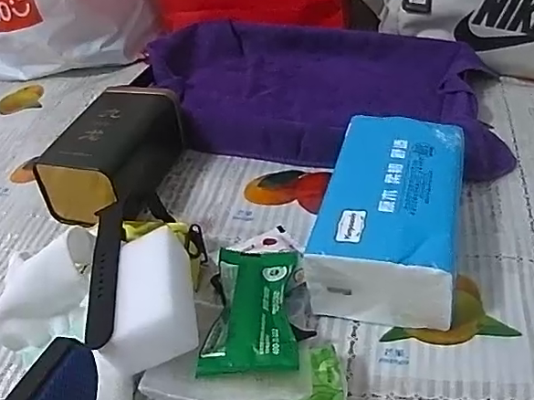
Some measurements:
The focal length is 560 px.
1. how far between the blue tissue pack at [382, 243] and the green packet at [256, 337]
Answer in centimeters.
about 9.0 cm
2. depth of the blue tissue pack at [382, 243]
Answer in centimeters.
about 32.3 cm
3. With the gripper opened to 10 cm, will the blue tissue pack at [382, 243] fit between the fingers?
yes
